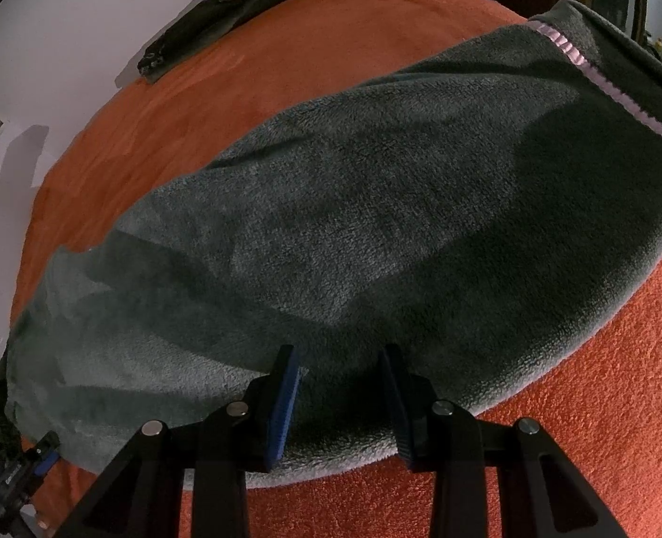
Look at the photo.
1. From the viewpoint of this shot, is pixel (480, 184) under 0.07 m away? Write 1 for yes and 0 for no.
0
2. Which object lies further away from the lens, pixel (344, 342) or pixel (218, 200)?
pixel (218, 200)
3. Work out which of pixel (258, 467) and pixel (354, 398) is closer to the camera.
pixel (258, 467)
4. what is distance of pixel (301, 418) to the camera
[meters]
about 0.107 m
5. Report the point-to-point distance between pixel (218, 200) and pixel (480, 184). [meters]
about 0.140 m
6. How far from the camera would you say pixel (352, 190) is? [meters]
about 0.135 m
